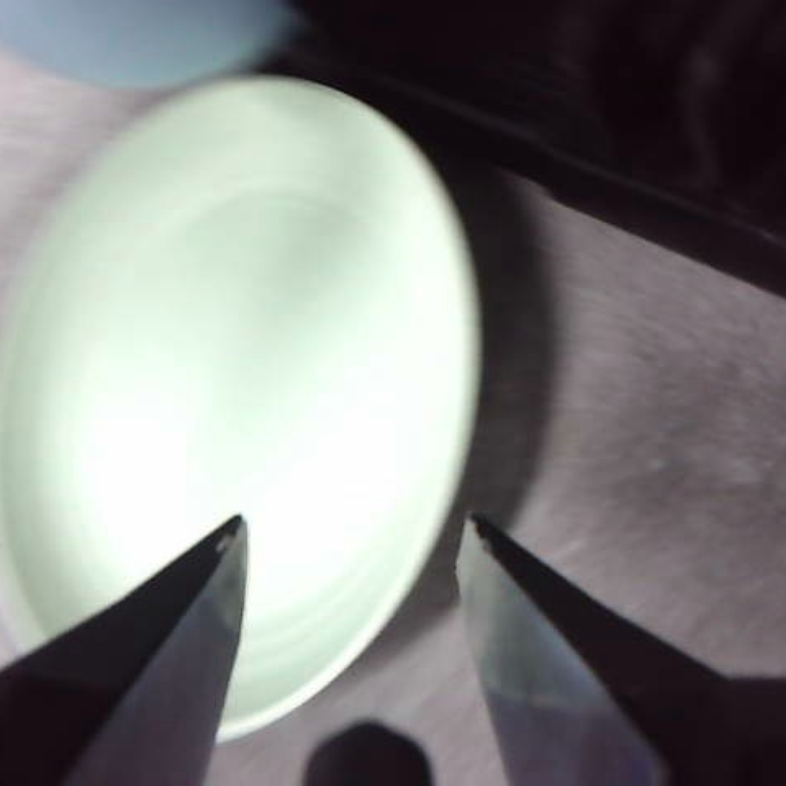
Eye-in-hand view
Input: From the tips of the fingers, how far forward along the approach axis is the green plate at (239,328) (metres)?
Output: approximately 0.131 m
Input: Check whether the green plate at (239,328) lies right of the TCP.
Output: no
